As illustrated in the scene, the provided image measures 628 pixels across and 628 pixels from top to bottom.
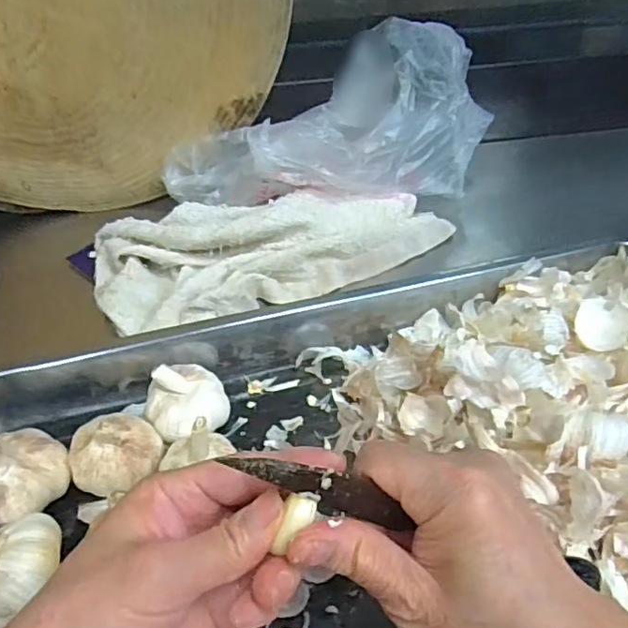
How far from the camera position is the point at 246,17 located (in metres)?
0.526

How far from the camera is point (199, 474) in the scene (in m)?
0.231

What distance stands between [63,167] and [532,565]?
577mm

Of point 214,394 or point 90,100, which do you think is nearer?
point 214,394

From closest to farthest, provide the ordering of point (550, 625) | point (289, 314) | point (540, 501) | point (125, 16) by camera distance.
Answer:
point (550, 625)
point (540, 501)
point (289, 314)
point (125, 16)

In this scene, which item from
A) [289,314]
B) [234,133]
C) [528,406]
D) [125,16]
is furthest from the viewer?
[234,133]

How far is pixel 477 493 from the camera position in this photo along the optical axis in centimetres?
20.3

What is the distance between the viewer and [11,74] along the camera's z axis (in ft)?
1.737

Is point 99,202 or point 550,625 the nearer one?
point 550,625

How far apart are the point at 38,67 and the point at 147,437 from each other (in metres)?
0.375

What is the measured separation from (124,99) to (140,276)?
0.188 m

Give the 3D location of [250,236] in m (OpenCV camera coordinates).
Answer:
(-0.056, -0.068, 0.504)

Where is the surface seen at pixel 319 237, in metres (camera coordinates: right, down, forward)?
(0.005, -0.070, 0.527)

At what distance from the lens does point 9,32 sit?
50.5 centimetres

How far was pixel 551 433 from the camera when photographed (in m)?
0.371

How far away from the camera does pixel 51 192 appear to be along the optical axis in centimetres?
61.7

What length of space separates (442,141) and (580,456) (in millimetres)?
327

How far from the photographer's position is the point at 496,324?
442 millimetres

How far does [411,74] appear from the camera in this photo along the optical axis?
20.83 inches

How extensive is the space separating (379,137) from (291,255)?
134 mm

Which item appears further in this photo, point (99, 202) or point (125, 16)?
point (99, 202)

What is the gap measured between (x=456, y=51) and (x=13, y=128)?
442 millimetres

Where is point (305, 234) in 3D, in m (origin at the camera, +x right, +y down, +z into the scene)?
(-0.008, -0.072, 0.524)
